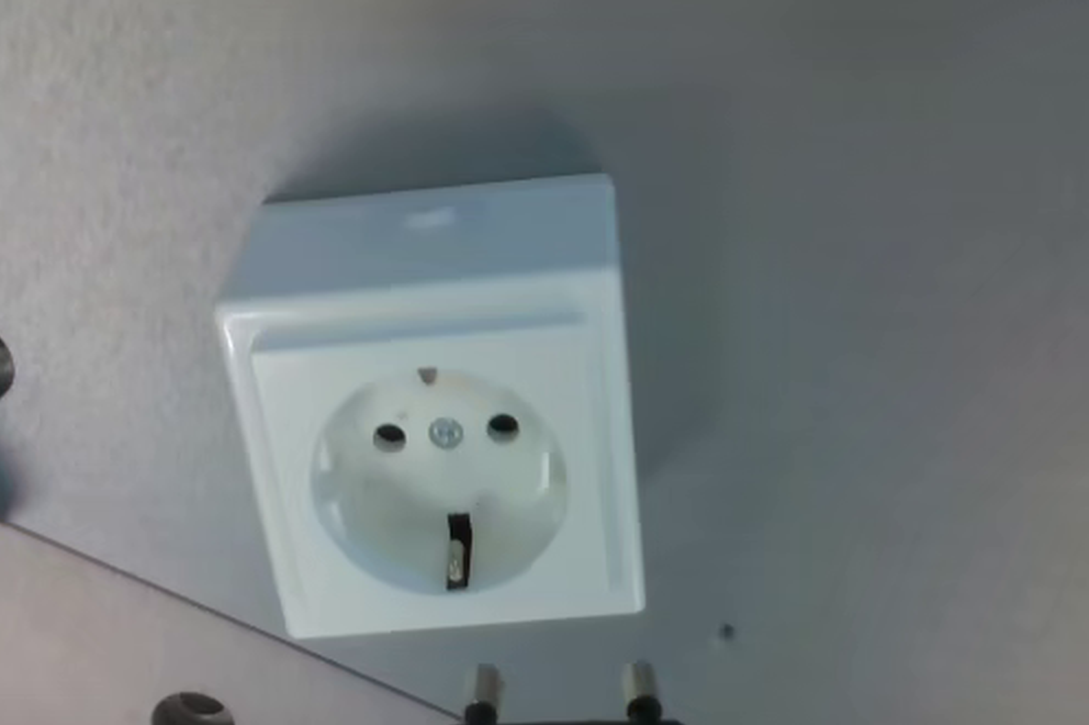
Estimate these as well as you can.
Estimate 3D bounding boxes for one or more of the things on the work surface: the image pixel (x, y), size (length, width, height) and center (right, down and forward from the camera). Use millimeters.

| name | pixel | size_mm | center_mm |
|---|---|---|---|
| white power socket | [431, 389] | [60, 59, 51] | [-16, 6, 228] |

